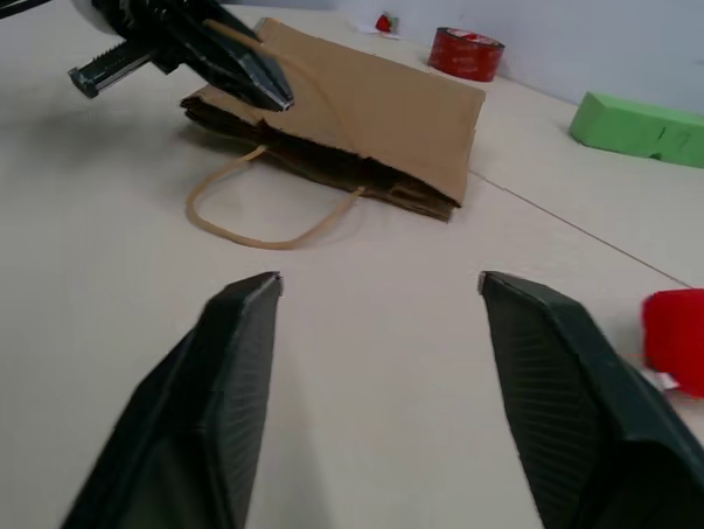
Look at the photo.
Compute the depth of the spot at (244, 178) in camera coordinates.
0.291 m
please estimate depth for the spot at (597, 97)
0.473 m
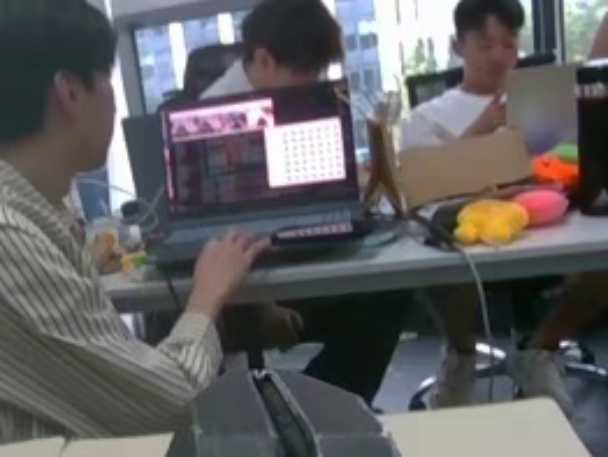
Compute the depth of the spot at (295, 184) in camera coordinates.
1.315 m
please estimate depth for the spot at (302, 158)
1.307 m
